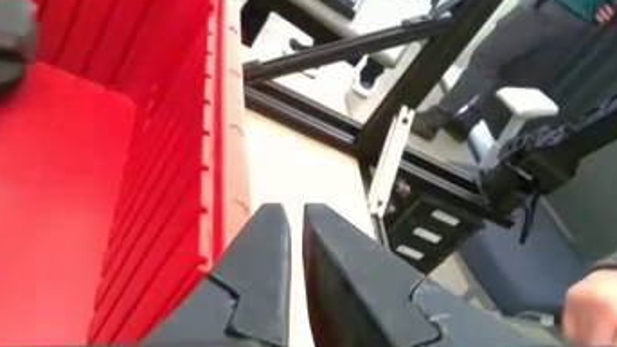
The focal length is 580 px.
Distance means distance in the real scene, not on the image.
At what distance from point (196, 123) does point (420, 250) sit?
25.70 inches

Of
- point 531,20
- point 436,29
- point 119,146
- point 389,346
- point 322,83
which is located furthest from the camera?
point 531,20

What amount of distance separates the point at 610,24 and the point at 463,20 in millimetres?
2911

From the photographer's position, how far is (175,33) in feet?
1.807

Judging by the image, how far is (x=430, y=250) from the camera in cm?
95.2

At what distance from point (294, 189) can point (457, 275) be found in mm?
1028

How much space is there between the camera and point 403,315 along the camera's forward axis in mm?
68

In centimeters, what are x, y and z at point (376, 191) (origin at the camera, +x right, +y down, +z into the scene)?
(8.7, 2.2, 78.6)

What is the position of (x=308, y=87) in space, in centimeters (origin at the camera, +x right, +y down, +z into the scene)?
(-0.2, -13.7, 91.9)

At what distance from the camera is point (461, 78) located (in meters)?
3.293

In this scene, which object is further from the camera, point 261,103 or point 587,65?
point 587,65

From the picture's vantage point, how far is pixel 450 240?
0.939 metres

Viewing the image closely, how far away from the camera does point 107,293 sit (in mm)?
412

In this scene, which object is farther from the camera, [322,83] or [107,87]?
[322,83]

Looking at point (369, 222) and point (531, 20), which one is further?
point (531, 20)

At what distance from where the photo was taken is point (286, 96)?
0.841m

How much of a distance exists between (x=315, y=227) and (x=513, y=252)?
5.301 feet

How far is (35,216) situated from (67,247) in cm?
3.8

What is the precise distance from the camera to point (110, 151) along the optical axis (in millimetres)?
561

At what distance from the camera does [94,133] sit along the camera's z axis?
56.7cm

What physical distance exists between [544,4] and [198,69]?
117.73 inches

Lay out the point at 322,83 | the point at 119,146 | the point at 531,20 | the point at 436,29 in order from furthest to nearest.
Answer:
1. the point at 531,20
2. the point at 322,83
3. the point at 436,29
4. the point at 119,146

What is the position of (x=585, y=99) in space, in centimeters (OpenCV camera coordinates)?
(146.0, -40.1, 324.9)
